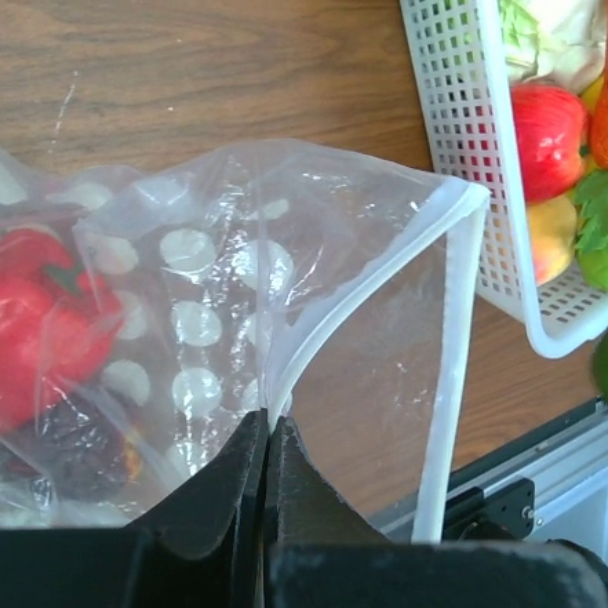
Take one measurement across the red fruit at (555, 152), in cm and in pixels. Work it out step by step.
Real size ~ 6.7 cm
Edge pixels: (546, 86), (561, 193)
Size in the image = sqrt((561 - 546)**2 + (193 - 86)**2) = 108 px
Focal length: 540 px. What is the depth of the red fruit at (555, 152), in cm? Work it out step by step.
Depth = focal length * real size / size in the image = 540 * 6.7 / 108 = 33.5 cm
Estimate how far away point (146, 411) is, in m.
0.281
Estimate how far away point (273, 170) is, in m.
0.321
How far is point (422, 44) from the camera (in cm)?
35.7
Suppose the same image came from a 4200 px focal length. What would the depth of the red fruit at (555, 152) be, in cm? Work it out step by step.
Depth = focal length * real size / size in the image = 4200 * 6.7 / 108 = 260.6 cm
